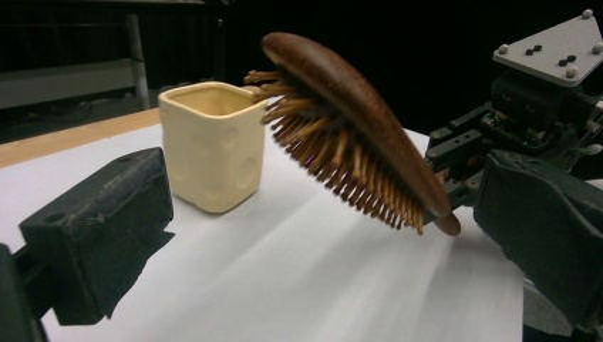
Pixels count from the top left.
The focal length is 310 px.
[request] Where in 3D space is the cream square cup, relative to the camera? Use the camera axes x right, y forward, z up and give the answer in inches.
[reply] (-2.9, 10.3, 1.3)
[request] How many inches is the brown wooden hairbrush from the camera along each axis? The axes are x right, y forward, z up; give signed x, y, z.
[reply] (1.9, 6.4, -0.3)
